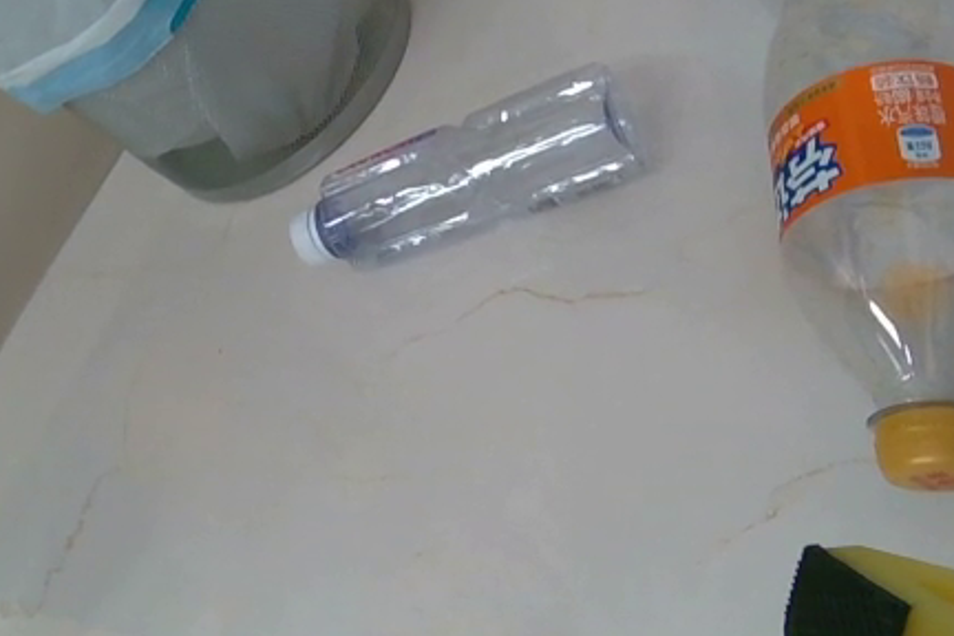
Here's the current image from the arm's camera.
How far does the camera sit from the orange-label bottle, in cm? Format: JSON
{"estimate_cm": 27.8}
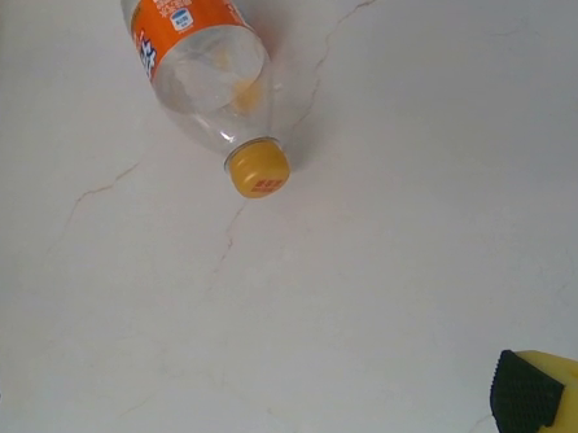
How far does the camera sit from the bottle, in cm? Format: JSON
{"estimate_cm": 27.5}
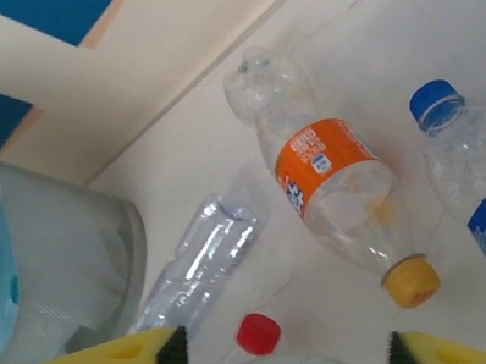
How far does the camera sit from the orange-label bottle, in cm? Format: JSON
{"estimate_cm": 32.1}
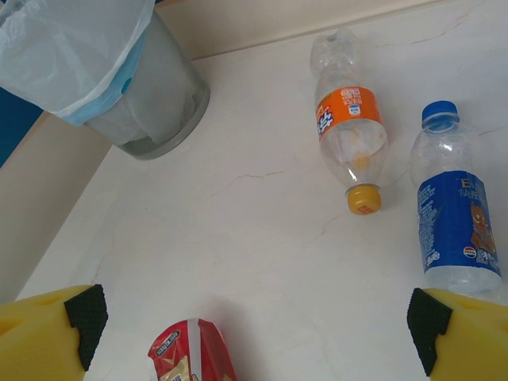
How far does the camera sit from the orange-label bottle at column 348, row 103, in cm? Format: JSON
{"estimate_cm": 32.2}
